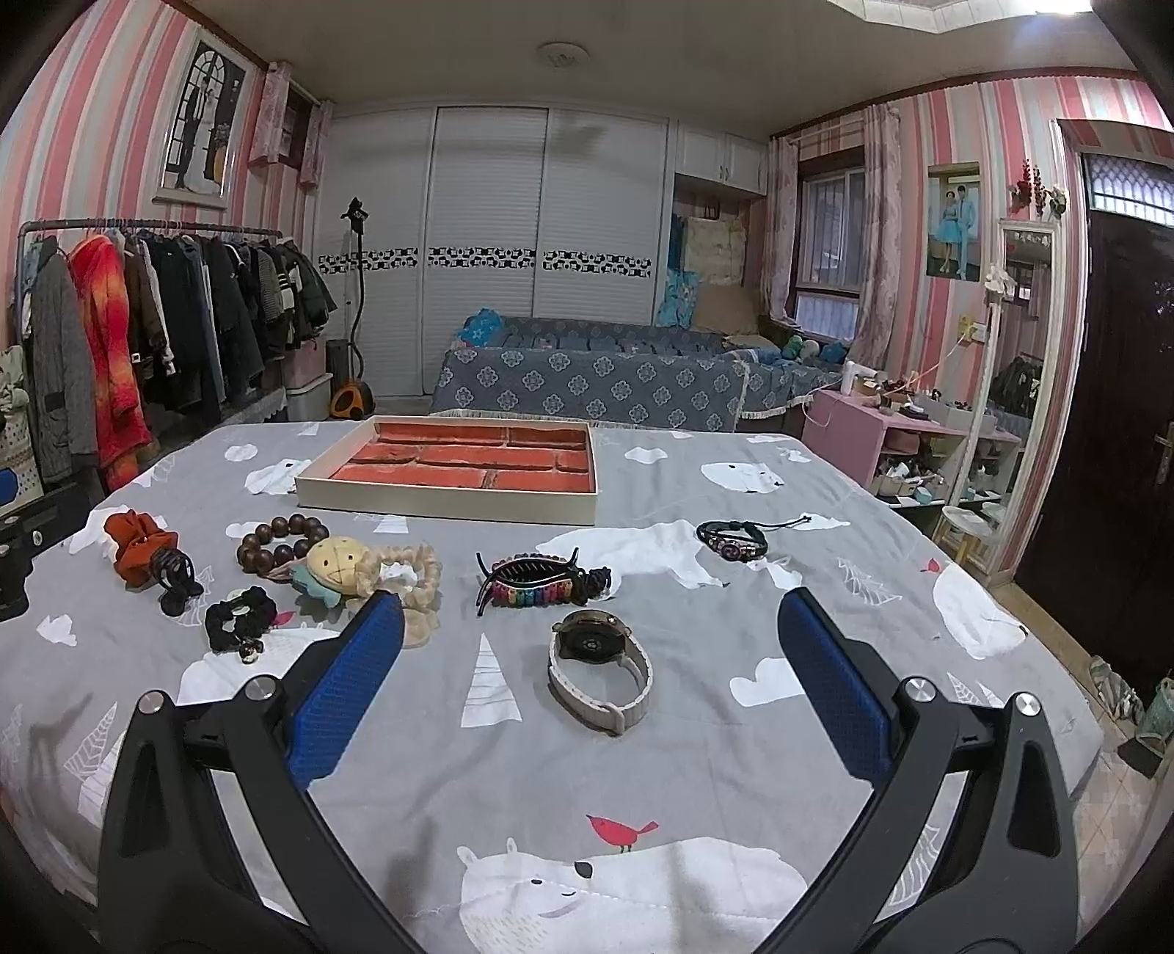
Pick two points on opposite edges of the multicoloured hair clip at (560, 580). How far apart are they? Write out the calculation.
True span ≈ 10.0 cm
Endpoints: (482, 584), (612, 578)
Span in the image = √((612 - 482)² + (584 - 578)²) = 130 px
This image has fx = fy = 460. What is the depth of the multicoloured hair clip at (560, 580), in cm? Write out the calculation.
Distance = focal length × true span / span in the image = 460 × 10.0 / 130 = 35.4 cm
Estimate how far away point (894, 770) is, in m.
0.045
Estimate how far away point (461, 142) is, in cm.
290.9
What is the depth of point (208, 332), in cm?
131.4
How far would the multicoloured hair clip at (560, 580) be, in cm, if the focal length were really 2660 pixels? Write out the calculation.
Distance = focal length × true span / span in the image = 2660 × 10.0 / 130 = 204.6 cm
